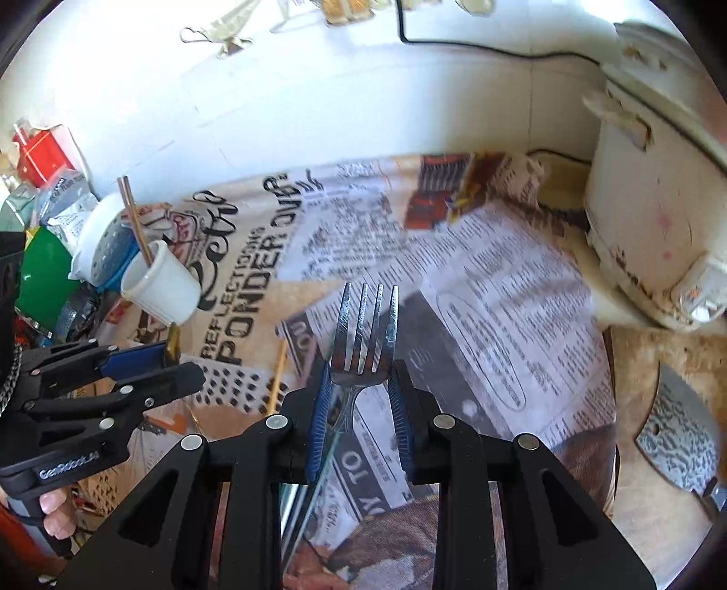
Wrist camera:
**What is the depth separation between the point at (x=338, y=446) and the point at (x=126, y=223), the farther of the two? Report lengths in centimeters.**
That's about 16.9 centimeters.

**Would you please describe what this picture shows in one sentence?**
A black gripper holds a metal fork upright above a surface covered with printed paper, with a large worn pot on the right, a small cup holding sticks on the left, and another black gripper-like device reaching in from the left edge.

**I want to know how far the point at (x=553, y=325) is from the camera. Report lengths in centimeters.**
I'd estimate 21.3 centimeters.

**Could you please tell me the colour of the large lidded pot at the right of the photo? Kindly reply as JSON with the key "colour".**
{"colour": "white"}

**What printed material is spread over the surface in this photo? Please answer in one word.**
Newspaper

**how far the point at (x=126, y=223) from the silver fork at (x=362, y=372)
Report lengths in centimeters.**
Somewhere around 52.8 centimeters.

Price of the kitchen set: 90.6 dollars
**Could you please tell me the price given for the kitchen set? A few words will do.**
90.6 dollars

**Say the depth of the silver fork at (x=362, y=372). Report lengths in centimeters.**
11.9 centimeters from the camera.

